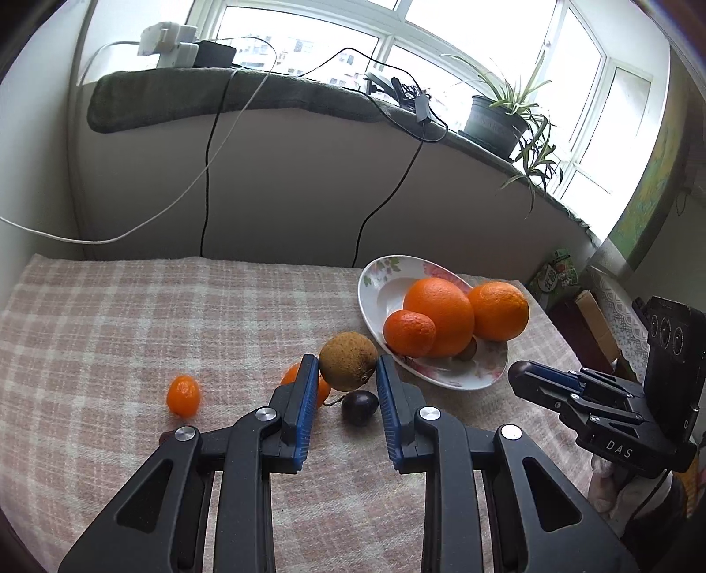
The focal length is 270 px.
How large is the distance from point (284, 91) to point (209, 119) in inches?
3.91

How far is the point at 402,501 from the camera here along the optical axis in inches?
5.73

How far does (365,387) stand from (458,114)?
1.38m

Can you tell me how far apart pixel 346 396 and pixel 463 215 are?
451mm

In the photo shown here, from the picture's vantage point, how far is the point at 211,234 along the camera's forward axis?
362mm

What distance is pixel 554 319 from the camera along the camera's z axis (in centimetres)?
71.8

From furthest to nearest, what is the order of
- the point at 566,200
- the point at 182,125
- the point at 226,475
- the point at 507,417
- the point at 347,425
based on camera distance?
1. the point at 566,200
2. the point at 182,125
3. the point at 507,417
4. the point at 347,425
5. the point at 226,475

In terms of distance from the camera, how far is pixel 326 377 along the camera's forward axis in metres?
0.12

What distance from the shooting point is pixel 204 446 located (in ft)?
0.21

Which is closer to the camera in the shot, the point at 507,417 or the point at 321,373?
the point at 321,373

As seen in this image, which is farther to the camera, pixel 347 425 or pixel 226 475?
pixel 347 425

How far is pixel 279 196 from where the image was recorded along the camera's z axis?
0.36m

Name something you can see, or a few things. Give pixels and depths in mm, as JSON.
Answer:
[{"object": "brown fruit", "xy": [347, 360], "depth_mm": 115}]

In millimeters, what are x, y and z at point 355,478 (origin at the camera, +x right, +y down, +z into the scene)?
(5, 127, 154)

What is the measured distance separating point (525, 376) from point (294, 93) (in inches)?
15.05

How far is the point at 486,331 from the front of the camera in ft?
0.77

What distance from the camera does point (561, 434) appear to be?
21.6 centimetres

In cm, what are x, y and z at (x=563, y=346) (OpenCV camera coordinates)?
(37.9, 9.4, 36.0)
